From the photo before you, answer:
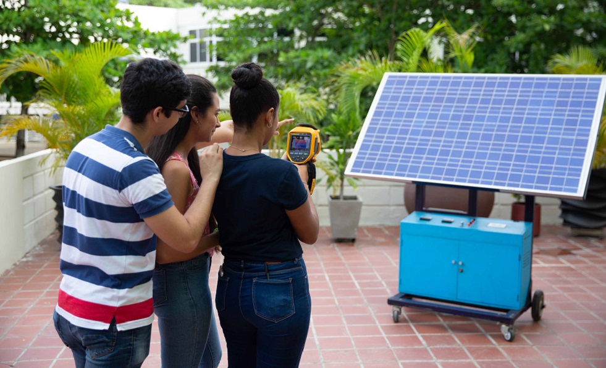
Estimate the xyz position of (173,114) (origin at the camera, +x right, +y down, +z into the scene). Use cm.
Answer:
(-40, -21, 194)

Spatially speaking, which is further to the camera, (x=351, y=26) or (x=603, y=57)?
(x=351, y=26)

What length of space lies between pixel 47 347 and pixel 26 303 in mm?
1020

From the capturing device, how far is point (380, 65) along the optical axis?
289 inches

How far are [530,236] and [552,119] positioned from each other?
84 cm

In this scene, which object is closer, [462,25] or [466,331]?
[466,331]

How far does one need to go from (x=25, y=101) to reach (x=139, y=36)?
166 centimetres

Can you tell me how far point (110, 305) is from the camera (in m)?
1.85

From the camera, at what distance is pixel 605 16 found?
348 inches

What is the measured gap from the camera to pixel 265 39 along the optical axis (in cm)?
1170

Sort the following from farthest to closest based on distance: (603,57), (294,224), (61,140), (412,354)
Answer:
(603,57), (61,140), (412,354), (294,224)

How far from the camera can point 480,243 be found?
433 centimetres

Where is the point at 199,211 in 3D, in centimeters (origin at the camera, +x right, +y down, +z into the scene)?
(-32, 8, 196)

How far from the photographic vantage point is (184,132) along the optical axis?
7.26 feet

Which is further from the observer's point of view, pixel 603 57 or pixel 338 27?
pixel 338 27

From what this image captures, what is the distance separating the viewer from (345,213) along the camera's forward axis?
697 centimetres

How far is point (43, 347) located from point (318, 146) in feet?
8.93

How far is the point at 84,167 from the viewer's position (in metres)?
1.84

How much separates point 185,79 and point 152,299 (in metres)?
0.69

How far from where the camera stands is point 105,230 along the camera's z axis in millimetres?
1837

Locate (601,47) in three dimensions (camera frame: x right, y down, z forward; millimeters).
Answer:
(4202, -1919, 8859)

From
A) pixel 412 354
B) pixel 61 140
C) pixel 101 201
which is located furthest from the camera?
pixel 61 140

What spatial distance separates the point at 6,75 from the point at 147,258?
17.9 feet
